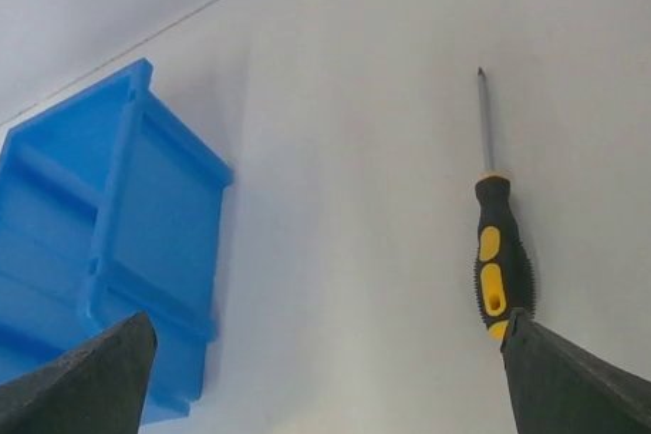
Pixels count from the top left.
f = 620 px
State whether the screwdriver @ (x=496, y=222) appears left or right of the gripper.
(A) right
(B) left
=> A
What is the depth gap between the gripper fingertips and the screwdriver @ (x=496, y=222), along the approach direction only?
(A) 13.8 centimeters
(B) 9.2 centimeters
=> A
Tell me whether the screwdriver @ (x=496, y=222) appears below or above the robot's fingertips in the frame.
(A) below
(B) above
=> B
